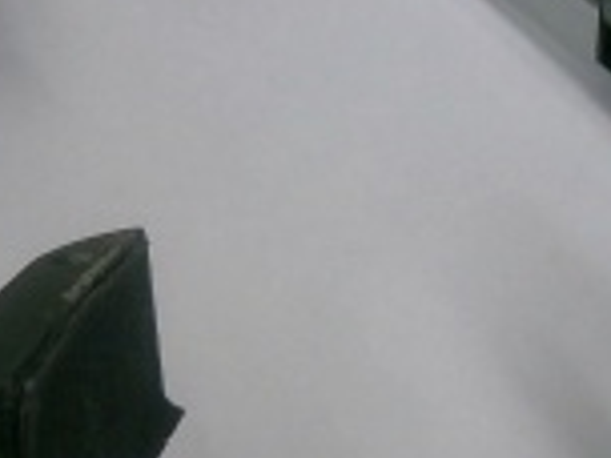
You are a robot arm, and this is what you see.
quick check: the spot at (239, 46) or the spot at (528, 271) closer to cam?
A) the spot at (239, 46)
B) the spot at (528, 271)
B
Is the spot at (524, 106) in excess of 6 inches from the lens?
A) No
B) Yes
B
depth of the spot at (174, 186)
A) 4.7 inches
B) 9.2 inches
B
the depth at the spot at (339, 423)?
A) 21.5 inches
B) 37.8 inches
C) 12.2 inches
D) 6.9 inches
D
Kindly provide the distance between the spot at (528, 271) and the spot at (174, 186).
A) 2.1 inches
B) 3.9 inches
B
Where along the depth axis is the spot at (444, 455), counting from the camera?
A) 6.5 inches
B) 2.2 inches
C) 3.8 inches
A
distance from camera to the spot at (452, 411)?
A) 3.1 inches
B) 6.6 inches
B
